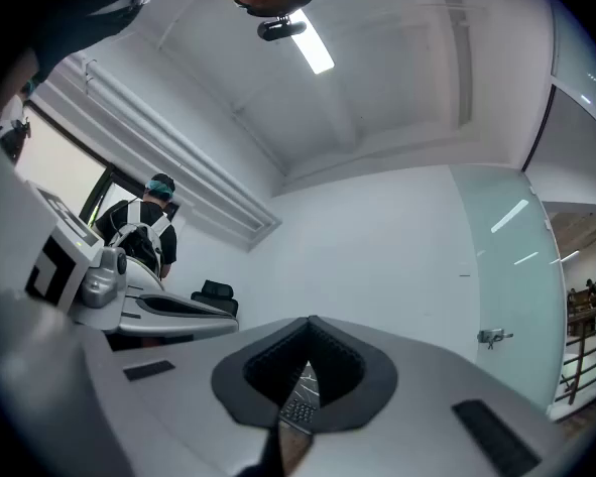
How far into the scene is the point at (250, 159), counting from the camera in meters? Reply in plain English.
The depth is 2.20 m.
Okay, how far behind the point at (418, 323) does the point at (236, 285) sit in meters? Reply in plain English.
The point at (236, 285) is farther by 1.12 m.
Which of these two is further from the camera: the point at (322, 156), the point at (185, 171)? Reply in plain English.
The point at (322, 156), it's more distant.
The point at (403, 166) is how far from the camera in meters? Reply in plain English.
1.37 m or so.
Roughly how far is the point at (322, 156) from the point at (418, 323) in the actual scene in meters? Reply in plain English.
Just about 2.45 m.
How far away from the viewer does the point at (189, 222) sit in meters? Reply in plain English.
Approximately 1.57 m.
